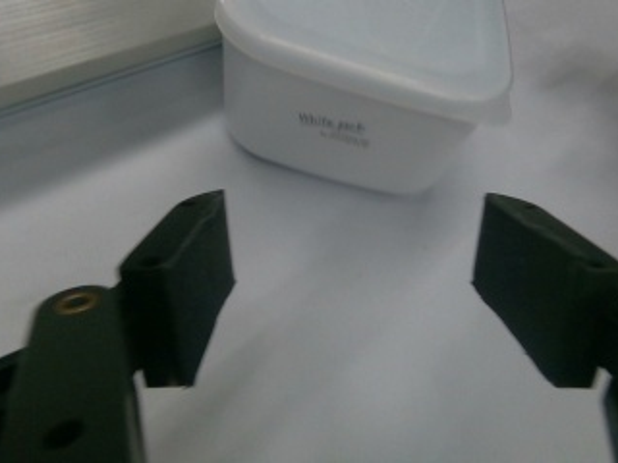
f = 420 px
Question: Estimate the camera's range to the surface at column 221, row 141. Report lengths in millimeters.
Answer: 196

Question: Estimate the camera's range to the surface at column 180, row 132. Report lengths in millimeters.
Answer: 195

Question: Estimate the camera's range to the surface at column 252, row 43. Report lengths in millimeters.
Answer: 136

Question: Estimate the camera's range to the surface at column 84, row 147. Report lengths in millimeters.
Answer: 180

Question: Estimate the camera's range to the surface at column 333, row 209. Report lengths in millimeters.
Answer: 186

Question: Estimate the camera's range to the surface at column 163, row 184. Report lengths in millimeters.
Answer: 177

